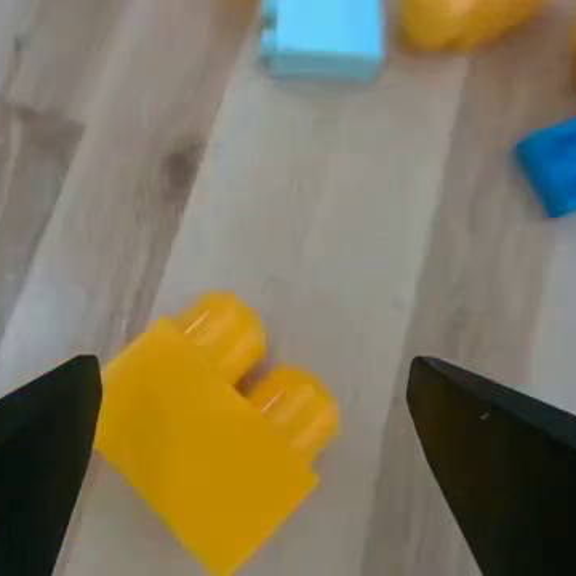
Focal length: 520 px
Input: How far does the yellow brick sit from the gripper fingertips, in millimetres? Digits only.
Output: 36
